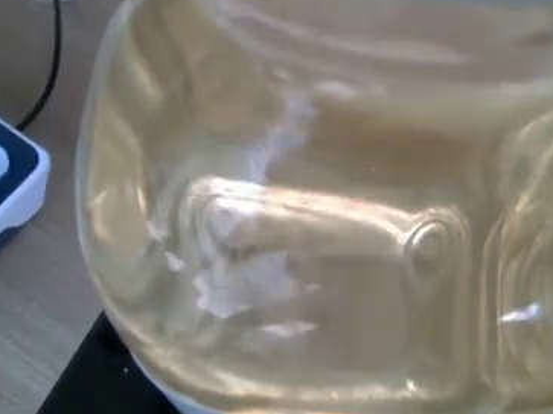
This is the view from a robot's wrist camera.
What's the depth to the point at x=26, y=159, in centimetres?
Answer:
30.2 centimetres or so.
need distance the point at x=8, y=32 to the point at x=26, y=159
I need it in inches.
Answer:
roughly 6.6 inches
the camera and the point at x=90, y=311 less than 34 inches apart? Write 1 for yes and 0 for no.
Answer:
1
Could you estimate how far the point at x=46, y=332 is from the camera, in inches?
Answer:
Somewhere near 12.7 inches.
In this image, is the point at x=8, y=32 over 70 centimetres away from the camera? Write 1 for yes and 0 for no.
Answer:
0
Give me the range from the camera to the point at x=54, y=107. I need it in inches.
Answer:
About 15.7 inches from the camera.
